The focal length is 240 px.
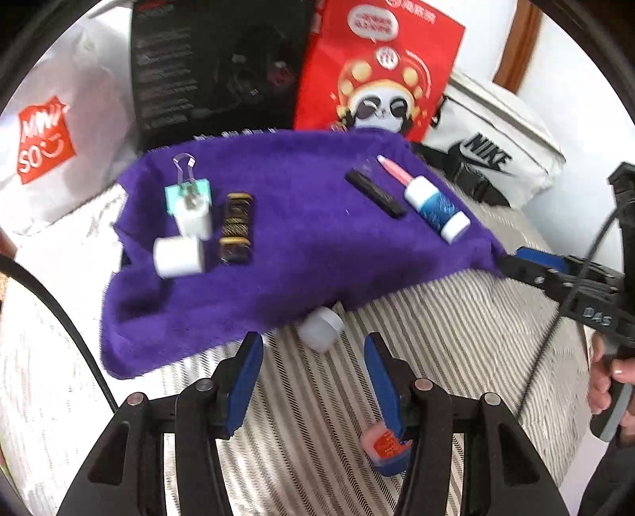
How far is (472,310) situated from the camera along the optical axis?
0.643ft

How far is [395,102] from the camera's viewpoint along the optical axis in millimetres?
273

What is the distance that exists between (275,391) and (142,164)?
244 millimetres

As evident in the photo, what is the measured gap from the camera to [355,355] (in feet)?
0.518

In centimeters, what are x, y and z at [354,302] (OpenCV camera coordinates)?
(2.8, 1.9, 16.7)

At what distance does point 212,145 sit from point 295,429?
0.271 meters

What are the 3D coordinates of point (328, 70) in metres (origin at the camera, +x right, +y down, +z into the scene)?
(0.018, -0.248, 0.218)

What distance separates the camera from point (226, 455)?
4.24 inches

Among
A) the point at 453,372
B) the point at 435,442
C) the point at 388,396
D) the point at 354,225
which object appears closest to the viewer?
the point at 435,442

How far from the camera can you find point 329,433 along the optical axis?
126mm

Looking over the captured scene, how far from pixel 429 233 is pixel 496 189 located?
235mm

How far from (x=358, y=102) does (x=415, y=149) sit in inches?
5.28

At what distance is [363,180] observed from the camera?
251 mm

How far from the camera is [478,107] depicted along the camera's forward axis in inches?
10.42

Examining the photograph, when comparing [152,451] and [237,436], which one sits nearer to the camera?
[152,451]

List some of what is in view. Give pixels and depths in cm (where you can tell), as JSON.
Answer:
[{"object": "black box", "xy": [214, 67]}, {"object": "white plug", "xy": [195, 222], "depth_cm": 16.4}, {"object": "teal binder clip", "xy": [186, 187]}, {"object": "small white jar", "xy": [322, 328], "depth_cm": 14.3}, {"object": "white Miniso bag", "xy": [59, 131]}, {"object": "purple towel", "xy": [301, 254], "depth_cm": 19.3}]

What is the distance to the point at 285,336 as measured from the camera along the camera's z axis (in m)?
0.158

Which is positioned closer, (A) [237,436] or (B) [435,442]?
(B) [435,442]
